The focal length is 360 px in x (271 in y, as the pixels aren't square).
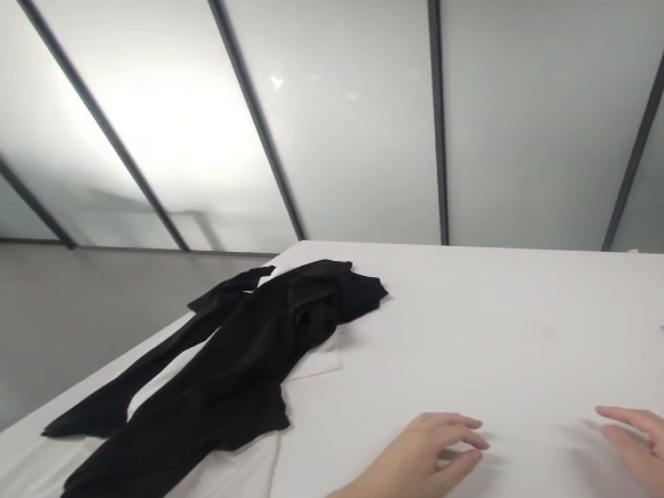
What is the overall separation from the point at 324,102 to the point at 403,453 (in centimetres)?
214.0

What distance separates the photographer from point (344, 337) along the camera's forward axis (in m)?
0.683

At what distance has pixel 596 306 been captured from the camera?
0.589 m

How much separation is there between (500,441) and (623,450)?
155 mm

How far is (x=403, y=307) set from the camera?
2.402 ft

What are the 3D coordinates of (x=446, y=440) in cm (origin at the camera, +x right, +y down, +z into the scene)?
(11.5, 27.0, 33.3)

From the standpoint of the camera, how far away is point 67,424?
62.0 centimetres

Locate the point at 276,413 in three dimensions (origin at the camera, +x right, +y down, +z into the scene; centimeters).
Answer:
(-7.4, 30.3, 51.0)

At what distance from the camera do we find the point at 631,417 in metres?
0.289

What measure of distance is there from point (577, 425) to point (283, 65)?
7.502 feet

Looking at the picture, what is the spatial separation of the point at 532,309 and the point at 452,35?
5.675ft

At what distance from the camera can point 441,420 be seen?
0.375 meters

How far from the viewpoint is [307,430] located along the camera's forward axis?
1.577 ft

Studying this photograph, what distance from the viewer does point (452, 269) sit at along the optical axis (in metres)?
0.904

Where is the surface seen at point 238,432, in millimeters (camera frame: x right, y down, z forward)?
(-118, 319, 492)

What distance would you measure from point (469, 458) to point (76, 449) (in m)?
0.501

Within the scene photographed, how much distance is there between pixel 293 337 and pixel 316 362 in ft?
0.229

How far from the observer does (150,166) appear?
2909 millimetres
